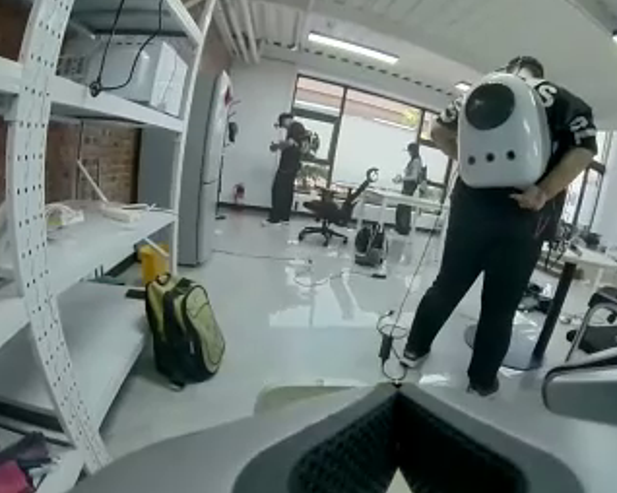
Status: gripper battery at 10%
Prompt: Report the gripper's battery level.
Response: 10%

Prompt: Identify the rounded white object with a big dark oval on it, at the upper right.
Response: It is a backpack worn by a person.

Prompt: I'd like the distance from the camera to the white backpack @ x=503, y=131. Measure in metres.
Response: 0.76 m

Prompt: Please verify whether the lens is less than 0.5 m from the green backpack @ x=185, y=328. (Y/N)
Response: N

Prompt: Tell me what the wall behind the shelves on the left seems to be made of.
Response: Brick

Prompt: What distance is the spot at x=501, y=228 from the camera at (metres)?
Response: 0.95 m

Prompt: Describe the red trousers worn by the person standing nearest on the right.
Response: The trousers are black, not red.

